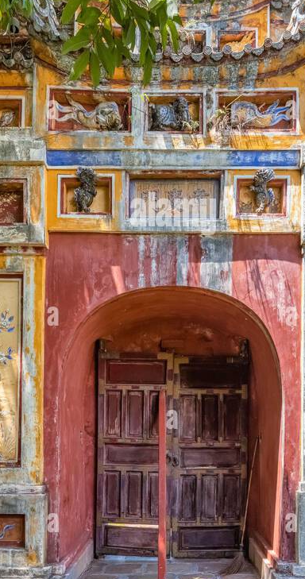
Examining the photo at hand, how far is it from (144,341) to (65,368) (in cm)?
146

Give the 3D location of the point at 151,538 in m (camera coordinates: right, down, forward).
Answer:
(-0.01, 2.78, 6.59)

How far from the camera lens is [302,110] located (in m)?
5.20

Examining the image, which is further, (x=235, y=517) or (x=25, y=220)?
(x=235, y=517)

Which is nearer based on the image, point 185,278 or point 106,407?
point 185,278

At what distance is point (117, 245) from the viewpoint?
534cm

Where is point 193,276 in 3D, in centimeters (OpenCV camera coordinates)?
(38, -13, 527)

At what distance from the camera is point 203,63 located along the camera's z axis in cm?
525

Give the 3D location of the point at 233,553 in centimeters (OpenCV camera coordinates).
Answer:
(91, 295, 654)

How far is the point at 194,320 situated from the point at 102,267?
1.71 metres

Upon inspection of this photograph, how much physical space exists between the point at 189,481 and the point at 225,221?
314 cm

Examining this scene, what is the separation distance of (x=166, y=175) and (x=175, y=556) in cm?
427

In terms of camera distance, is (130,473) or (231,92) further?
(130,473)

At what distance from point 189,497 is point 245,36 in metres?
5.14

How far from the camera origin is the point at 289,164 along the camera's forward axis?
5.21 m

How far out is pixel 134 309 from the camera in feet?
20.1

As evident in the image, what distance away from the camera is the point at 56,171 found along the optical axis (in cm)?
532

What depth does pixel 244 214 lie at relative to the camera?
5259mm

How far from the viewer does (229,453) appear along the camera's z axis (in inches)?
261

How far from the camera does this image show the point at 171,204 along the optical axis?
5316mm

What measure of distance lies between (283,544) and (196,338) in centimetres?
234
